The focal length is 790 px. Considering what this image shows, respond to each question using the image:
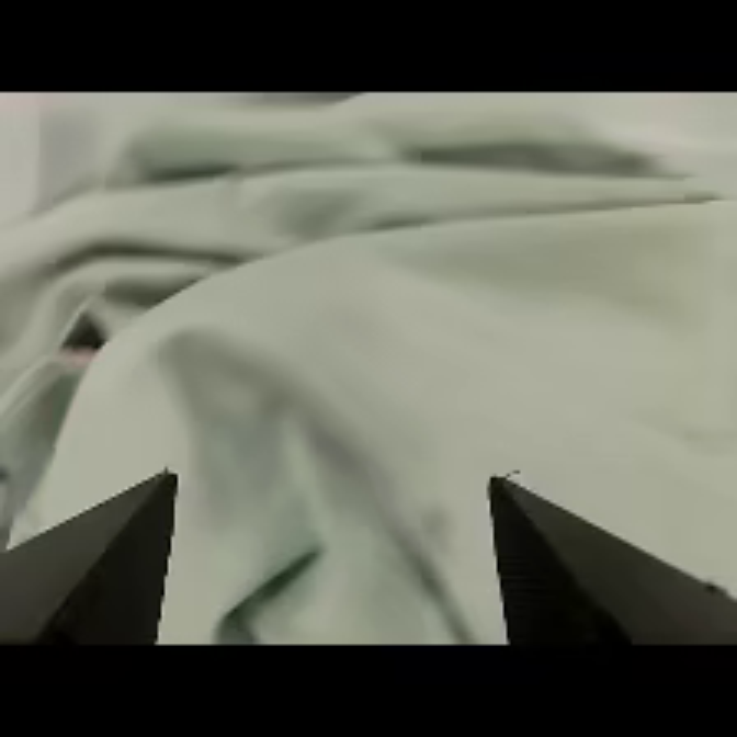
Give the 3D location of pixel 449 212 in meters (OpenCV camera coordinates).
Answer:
(0.040, -0.065, 0.303)

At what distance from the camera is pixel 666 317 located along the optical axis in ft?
0.990

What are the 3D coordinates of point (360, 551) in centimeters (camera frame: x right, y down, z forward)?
(0.6, 6.4, 29.8)

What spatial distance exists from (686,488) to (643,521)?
0.067 feet

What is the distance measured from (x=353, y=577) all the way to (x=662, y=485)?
122 millimetres

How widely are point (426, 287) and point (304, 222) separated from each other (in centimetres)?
5.3

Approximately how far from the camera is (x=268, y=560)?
29.8cm

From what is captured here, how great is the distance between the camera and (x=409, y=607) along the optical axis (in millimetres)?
298

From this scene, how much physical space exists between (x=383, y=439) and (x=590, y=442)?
0.078 metres

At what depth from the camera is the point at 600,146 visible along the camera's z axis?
0.304 meters

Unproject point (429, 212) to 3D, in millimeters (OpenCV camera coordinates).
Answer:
(33, -65, 303)

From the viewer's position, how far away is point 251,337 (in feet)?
0.979

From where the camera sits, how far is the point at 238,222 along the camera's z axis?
30.3 centimetres

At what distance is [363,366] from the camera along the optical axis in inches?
11.80

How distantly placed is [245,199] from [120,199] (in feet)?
0.158

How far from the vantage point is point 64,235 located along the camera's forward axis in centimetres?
30.3

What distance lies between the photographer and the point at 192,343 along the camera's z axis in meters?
0.299

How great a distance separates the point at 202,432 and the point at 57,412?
0.056 meters
